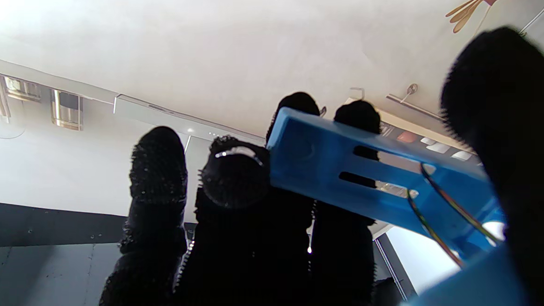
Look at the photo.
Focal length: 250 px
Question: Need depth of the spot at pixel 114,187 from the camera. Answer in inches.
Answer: 31.1 in.

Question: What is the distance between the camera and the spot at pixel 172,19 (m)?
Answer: 0.516 m.

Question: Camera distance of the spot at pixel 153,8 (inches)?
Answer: 19.6 in.

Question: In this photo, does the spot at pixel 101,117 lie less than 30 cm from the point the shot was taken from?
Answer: No.

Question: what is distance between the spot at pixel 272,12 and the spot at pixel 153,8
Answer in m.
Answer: 0.238 m.

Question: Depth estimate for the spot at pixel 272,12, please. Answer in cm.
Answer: 54.2 cm.

